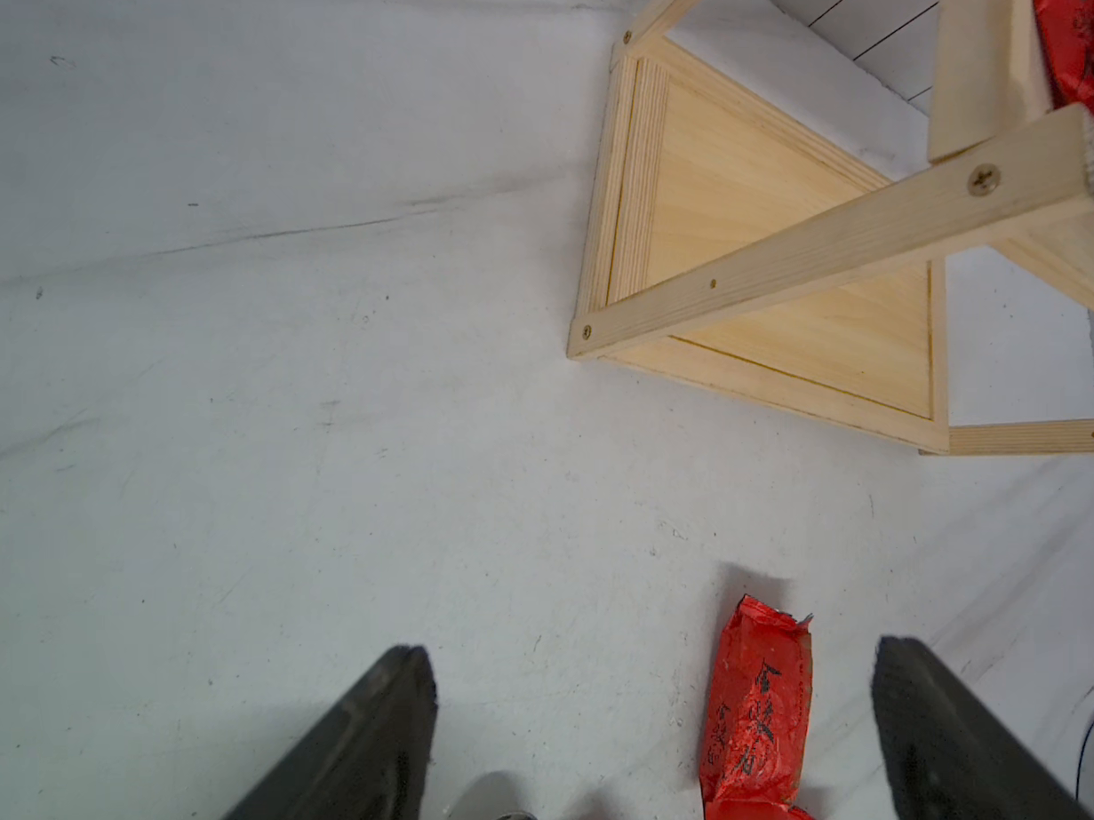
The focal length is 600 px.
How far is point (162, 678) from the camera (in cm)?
19.7
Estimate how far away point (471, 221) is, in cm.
28.2
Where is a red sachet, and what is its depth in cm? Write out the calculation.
Pixel: (759, 688)
Opposite edges: (708, 709), (808, 724)
Size in pixels = √((808 − 708)² + (724 − 709)²) = 101 px
Real size ≈ 5.3 cm
Distance from the camera = focal length × real size ÷ size in pixels = 600 × 5.3 ÷ 101 = 31.5 cm
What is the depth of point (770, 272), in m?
0.188
